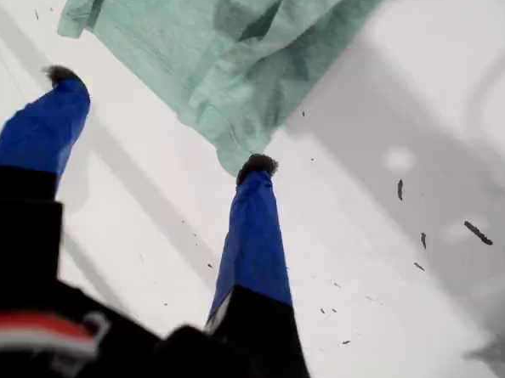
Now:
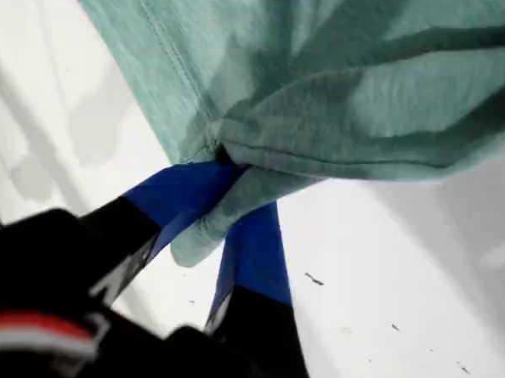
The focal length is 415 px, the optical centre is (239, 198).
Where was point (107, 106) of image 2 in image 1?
[72, 163]
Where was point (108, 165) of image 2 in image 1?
[82, 210]
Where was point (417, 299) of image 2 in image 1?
[291, 238]
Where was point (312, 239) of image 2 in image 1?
[219, 218]
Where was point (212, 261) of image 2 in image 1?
[167, 265]
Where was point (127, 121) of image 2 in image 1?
[86, 170]
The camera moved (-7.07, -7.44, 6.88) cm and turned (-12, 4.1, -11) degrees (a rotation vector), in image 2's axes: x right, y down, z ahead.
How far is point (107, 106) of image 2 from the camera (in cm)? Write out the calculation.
In image 1: (72, 163)
Lens distortion: small
Corrected for the turn = (72, 163) rotated by (12, -4.1, 11) degrees = (46, 33)
Disparity in y = 33 - 106 = -73 px
Pixels from centre = 33 - 198 = -165 px
Depth = (focal length * move down - pixels from centre * move ahead) / disparity = (415 * (-7.44) - (-165) * 6.88) / (-73) = (-3087.6 - (-1135.2)) / (-73) = -1952.4 / (-73) = 26.7 cm
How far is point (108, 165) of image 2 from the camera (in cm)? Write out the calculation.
In image 1: (82, 210)
Lens distortion: small
Corrected for the turn = (82, 210) rotated by (12, -4.1, 11) degrees = (52, 87)
Disparity in y = 87 - 165 = -78 px
Pixels from centre = 87 - 198 = -111 px
Depth = (focal length * move down - pixels from centre * move ahead) / disparity = (415 * (-7.44) - (-111) * 6.88) / (-78) = (-3087.6 - (-763.68)) / (-78) = -2323.92 / (-78) = 29.8 cm
